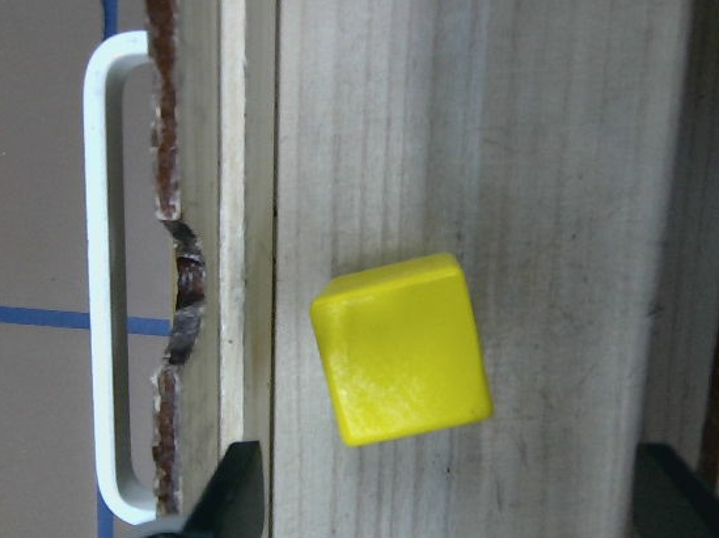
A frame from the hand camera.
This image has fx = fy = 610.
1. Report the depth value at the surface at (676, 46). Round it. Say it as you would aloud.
eight inches
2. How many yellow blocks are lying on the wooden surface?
There is one yellow block on the wooden surface.
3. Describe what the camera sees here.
The camera looks down into a wooden compartment, like an open drawer, with a bright yellow block resting on its pale wood-grain bottom. To the left are the compartment's wooden edge, which has a chipped notch, and a white handle. Beyond the handle is a brownish surface with blue lines, and dark gripper fingers show at the bottom corners.
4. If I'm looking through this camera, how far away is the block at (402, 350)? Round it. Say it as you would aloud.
seven inches
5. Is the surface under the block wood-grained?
Yes, it is.
